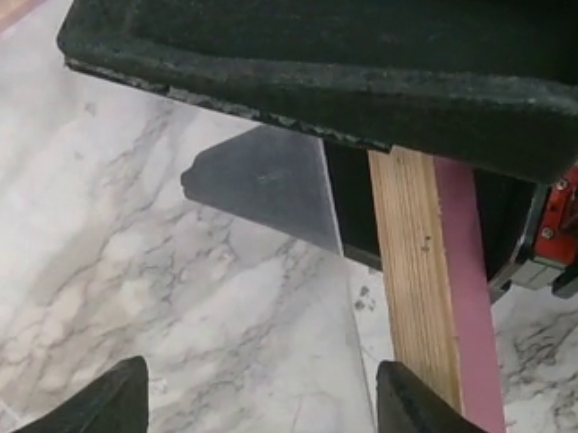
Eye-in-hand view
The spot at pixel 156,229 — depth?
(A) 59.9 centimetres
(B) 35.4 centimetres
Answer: B
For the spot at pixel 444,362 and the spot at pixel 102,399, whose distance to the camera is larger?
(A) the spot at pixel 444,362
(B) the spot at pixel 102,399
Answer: A
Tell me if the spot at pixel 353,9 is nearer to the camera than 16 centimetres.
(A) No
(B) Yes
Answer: B
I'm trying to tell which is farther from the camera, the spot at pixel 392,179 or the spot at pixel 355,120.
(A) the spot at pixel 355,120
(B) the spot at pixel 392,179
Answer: B
